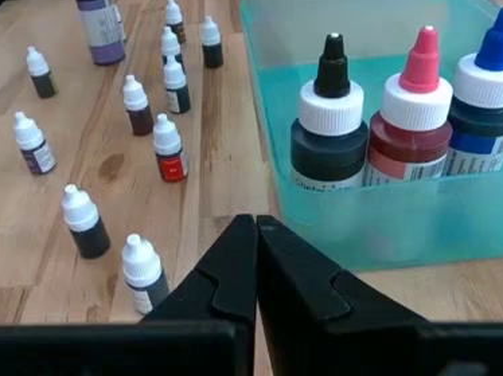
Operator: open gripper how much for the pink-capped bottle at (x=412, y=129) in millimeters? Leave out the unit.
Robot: 26
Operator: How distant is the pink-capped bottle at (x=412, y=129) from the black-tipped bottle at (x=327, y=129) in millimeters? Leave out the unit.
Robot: 34
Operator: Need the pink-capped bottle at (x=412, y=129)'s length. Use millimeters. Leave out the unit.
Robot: 64
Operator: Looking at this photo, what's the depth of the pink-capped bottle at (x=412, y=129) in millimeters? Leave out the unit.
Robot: 181
